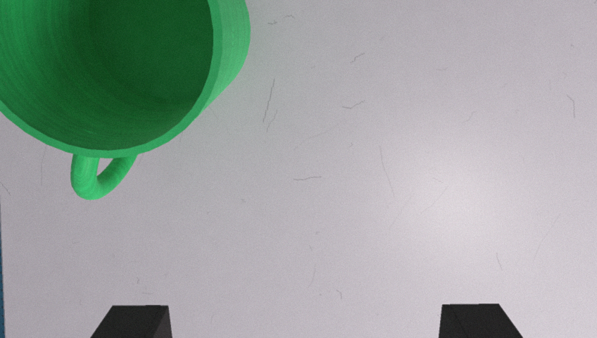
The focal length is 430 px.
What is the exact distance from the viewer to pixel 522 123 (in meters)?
0.268

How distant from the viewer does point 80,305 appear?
303 mm

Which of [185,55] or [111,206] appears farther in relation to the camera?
[111,206]

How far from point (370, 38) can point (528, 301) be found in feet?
0.721

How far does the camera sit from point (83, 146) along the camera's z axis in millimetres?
155

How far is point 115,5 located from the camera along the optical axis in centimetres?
23.7

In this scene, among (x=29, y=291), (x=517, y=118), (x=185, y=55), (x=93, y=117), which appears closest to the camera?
(x=93, y=117)

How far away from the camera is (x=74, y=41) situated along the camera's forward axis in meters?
0.211

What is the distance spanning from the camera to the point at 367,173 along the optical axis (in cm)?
27.6

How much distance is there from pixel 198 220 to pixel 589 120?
25.6 centimetres

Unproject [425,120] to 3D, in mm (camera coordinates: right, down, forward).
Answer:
(78, -30, 266)

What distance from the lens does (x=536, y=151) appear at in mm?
273

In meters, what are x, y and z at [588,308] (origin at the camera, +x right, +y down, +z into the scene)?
(0.211, 0.102, 0.313)

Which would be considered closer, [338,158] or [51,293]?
[338,158]

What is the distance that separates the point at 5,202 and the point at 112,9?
14.5 cm

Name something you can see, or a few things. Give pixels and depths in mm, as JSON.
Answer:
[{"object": "mug", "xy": [115, 74], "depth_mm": 241}]

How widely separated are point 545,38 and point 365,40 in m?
0.106

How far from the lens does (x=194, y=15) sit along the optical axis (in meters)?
0.240
